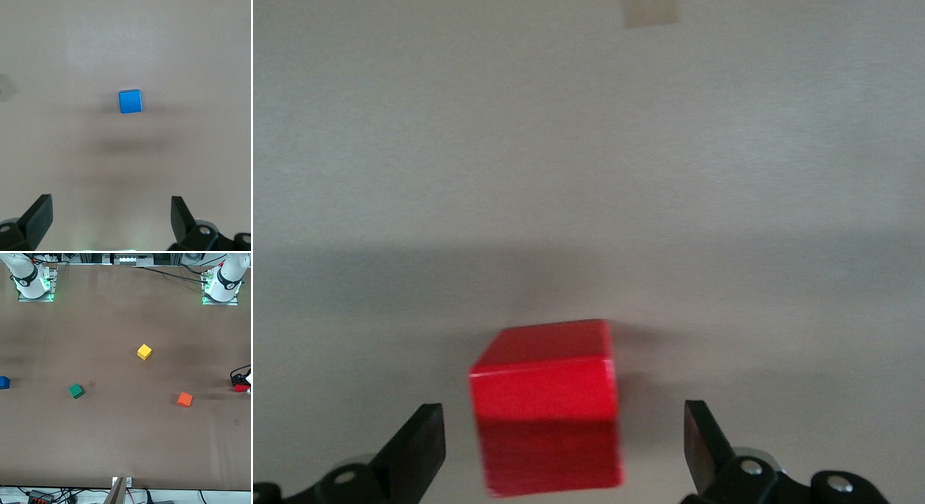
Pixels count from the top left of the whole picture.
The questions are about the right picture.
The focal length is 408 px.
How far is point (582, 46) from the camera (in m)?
0.17
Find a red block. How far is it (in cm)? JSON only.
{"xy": [548, 405], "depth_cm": 14.2}
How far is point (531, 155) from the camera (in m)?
0.17
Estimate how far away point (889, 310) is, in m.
0.18
